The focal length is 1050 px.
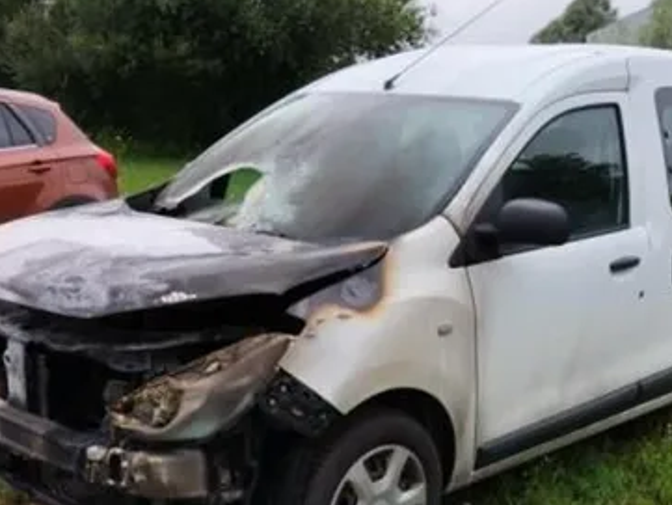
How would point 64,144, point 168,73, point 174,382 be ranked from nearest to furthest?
point 174,382 < point 64,144 < point 168,73

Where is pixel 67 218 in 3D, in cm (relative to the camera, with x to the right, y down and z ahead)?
(-104, -13, 421)

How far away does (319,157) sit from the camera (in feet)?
14.0

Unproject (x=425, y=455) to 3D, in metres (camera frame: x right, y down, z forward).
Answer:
(0.31, 0.72, 3.65)

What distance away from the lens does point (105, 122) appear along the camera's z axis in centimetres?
2386

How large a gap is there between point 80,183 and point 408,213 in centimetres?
493

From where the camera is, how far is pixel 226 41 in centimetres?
2190

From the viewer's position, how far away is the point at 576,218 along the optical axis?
166 inches

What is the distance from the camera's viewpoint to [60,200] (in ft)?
26.3

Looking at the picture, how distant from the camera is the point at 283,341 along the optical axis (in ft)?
10.7

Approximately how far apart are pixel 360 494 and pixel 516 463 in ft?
2.87

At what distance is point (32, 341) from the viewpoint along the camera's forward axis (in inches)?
137

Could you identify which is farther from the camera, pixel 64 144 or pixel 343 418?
pixel 64 144

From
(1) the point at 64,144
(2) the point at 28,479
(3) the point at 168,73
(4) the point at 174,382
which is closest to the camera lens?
(4) the point at 174,382

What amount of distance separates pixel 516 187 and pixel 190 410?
5.18ft

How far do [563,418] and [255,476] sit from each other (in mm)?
1471

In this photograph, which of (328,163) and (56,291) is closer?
(56,291)

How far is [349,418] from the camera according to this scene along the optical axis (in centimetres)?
342

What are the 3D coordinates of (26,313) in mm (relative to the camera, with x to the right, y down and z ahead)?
(-1048, 214, 3680)

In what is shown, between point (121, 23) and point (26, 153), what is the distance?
1469 centimetres

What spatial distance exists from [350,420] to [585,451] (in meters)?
1.94

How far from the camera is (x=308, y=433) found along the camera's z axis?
10.5 ft

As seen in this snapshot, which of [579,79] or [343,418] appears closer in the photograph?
[343,418]
